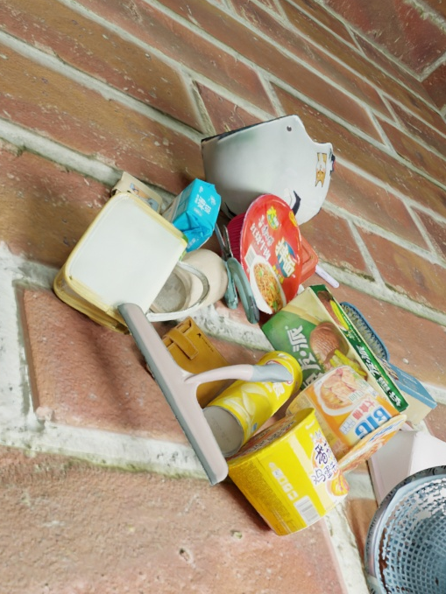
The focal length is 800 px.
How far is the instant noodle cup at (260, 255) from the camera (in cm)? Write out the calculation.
Endpoints: (251, 202), (295, 296)
Real span: about 16.9 cm
Apparent span = sqrt((295 - 251)^2 + (296 - 202)^2) = 104 px
Depth = focal length * real span / apparent span = 800 * 16.9 / 104 = 130.0 cm
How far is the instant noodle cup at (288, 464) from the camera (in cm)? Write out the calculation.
Endpoints: (246, 499), (331, 448)
Real span: about 12.2 cm
Apparent span = sqrt((331 - 246)^2 + (499 - 448)^2) = 99 px
Depth = focal length * real span / apparent span = 800 * 12.2 / 99 = 98.6 cm
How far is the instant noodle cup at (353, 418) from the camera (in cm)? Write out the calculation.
Endpoints: (309, 384), (377, 450)
Real span: about 13.5 cm
Apparent span = sqrt((377 - 309)^2 + (450 - 384)^2) = 95 px
Depth = focal length * real span / apparent span = 800 * 13.5 / 95 = 113.7 cm
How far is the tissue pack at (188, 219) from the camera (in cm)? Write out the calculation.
Endpoints: (214, 185), (174, 226)
Real span: about 8.9 cm
Apparent span = sqrt((214 - 174)^2 + (226 - 185)^2) = 57 px
Depth = focal length * real span / apparent span = 800 * 8.9 / 57 = 124.9 cm
